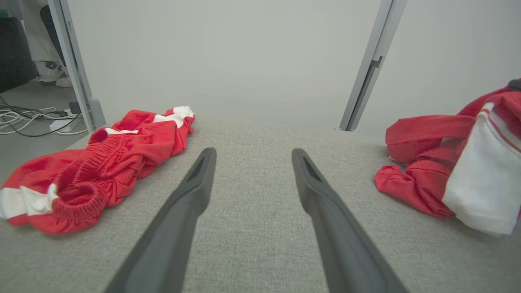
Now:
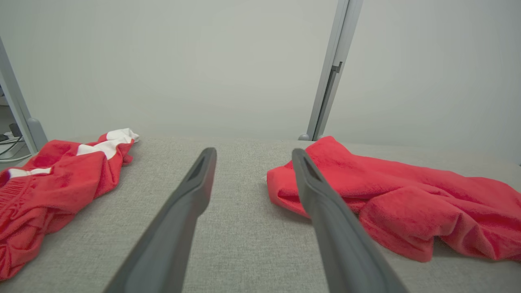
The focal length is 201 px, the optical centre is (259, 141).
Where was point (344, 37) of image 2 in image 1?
[387, 32]
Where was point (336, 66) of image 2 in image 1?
[376, 61]
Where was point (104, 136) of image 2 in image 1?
[171, 110]
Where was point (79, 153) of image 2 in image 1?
[155, 121]
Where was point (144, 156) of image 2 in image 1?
[201, 130]
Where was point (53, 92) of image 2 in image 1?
[113, 74]
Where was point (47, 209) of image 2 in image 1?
[143, 157]
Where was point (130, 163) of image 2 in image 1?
[191, 134]
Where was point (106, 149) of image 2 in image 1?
[176, 120]
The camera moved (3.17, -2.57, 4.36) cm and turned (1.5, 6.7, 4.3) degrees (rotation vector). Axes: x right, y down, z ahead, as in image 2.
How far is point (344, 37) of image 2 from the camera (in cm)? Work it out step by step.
Same point in image 1: (387, 32)
Lens distortion: small
With the camera's turn undone = (387, 32) rotated by (-1.5, -6.7, -4.3) degrees = (347, 37)
Parallax in x = 347 - 344 = 3 px, too small to triangulate
Estimated depth ~ 59.3 cm
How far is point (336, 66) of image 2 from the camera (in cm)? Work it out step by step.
Same point in image 1: (376, 61)
Lens distortion: small
With the camera's turn undone = (376, 61) rotated by (-1.5, -6.7, -4.3) degrees = (340, 64)
Parallax in x = 340 - 336 = 4 px, too small to triangulate
Estimated depth ~ 63.8 cm
